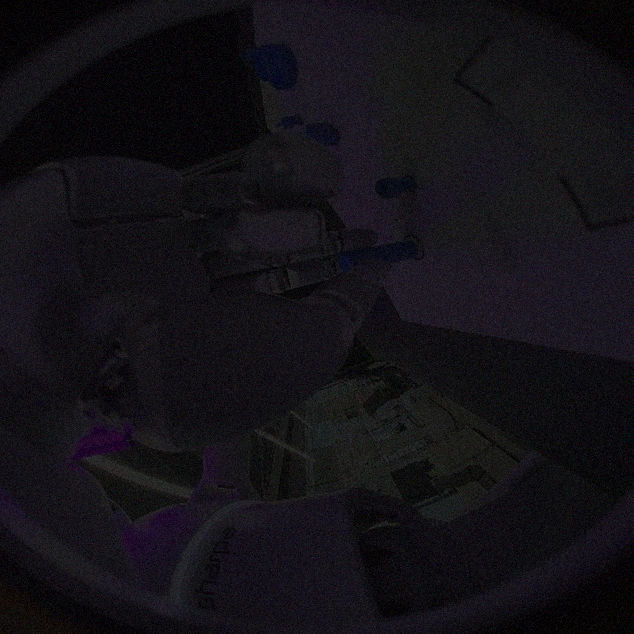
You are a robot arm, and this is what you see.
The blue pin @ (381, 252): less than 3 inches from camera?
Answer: No.
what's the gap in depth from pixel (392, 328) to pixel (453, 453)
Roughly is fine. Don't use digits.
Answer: Forty-two inches.
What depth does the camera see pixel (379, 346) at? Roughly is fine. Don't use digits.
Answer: Eighteen inches.
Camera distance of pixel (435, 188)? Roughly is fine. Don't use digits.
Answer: Three inches.
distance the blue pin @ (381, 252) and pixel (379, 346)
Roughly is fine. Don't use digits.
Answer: Fourteen inches.
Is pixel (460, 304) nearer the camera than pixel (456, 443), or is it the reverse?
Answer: Pixel (460, 304).
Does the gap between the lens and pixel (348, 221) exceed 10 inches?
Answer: No.
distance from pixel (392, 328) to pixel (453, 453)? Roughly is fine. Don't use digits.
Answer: Eighty-six inches.
